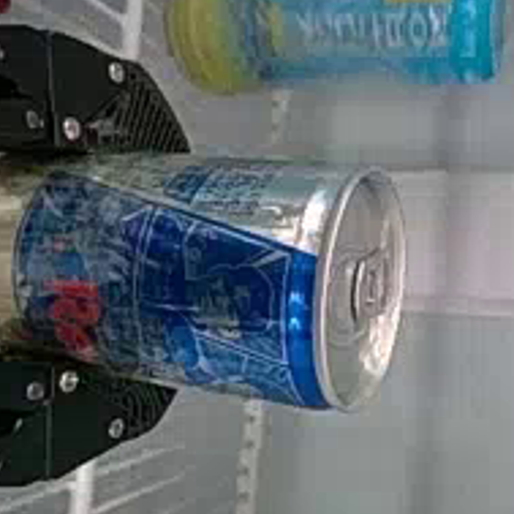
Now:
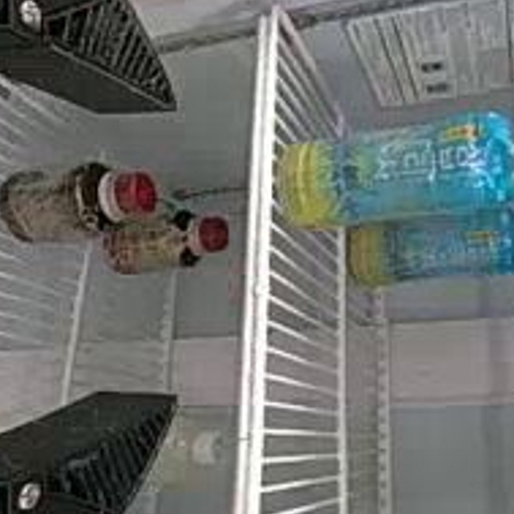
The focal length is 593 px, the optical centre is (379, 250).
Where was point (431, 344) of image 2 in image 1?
hidden
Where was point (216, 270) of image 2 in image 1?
hidden
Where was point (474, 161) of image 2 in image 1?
out of view
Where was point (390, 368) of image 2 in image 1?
hidden
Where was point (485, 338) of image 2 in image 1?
[437, 203]
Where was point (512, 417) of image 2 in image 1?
[463, 336]
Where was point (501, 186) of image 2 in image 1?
out of view
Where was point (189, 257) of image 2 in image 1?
out of view
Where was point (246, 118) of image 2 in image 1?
out of view
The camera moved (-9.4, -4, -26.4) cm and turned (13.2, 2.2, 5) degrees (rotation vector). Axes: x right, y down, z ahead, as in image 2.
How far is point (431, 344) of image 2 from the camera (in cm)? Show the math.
In image 1: hidden, so can't triangulate
Depth ≈ 66.8 cm
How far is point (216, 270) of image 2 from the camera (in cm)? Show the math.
In image 1: hidden, so can't triangulate
Depth ≈ 78.3 cm
